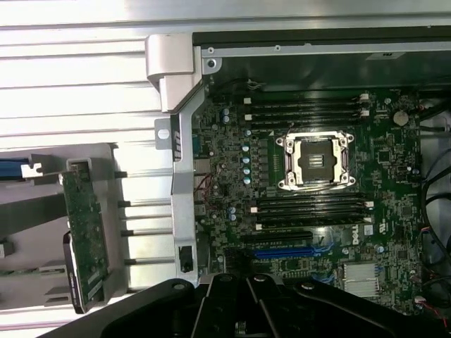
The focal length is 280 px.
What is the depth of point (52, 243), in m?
0.365
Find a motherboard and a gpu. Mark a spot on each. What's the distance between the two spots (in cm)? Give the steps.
Motherboard: at (317, 211), depth ≈ 35.9 cm
Gpu: at (84, 232), depth ≈ 31.1 cm
Offset across the image ≈ 27.8 cm
Depth offset = 35.9 - 31.1 = 4.8 cm
Distance = √(offset across the image² + depth offset²) = √(27.8² + 4.8²) = 28.2 cm
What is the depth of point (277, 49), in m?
0.206
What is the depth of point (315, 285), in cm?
10.3
